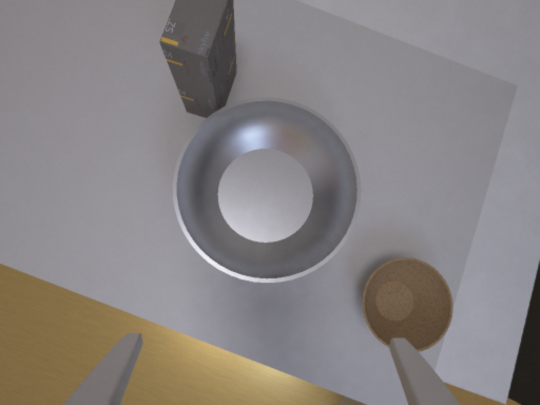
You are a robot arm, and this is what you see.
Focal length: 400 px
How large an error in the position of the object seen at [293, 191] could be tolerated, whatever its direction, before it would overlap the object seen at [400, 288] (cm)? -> 4.0
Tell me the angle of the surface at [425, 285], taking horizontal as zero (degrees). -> 55
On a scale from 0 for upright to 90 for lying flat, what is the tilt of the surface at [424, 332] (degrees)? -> 32
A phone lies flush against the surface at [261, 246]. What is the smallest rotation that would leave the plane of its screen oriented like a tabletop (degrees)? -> 27
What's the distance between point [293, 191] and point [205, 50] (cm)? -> 16.8
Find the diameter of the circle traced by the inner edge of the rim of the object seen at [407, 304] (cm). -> 8.0
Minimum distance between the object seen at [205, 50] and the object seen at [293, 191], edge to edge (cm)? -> 0.6
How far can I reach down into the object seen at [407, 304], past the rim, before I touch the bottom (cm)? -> 3.2
